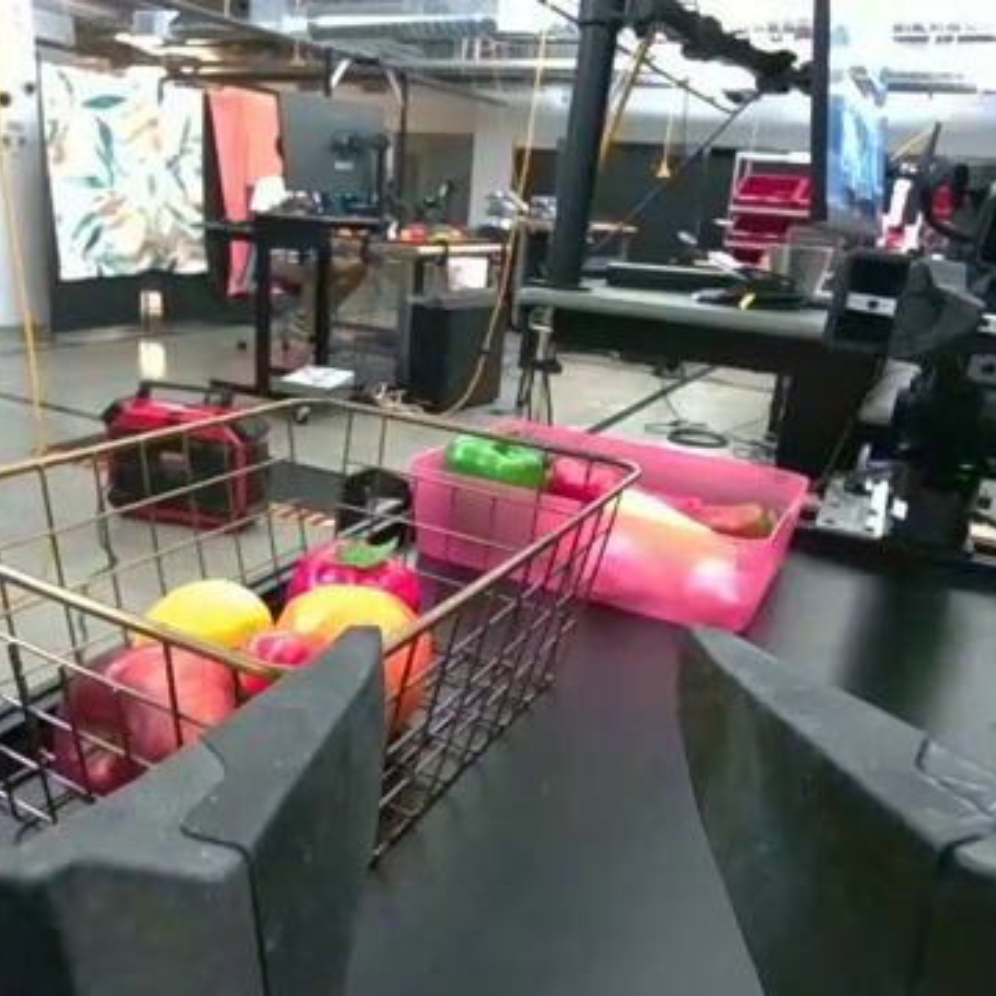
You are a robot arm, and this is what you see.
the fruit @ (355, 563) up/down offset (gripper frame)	13.2 cm down
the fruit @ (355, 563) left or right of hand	Left
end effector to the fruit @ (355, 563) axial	33.3 cm
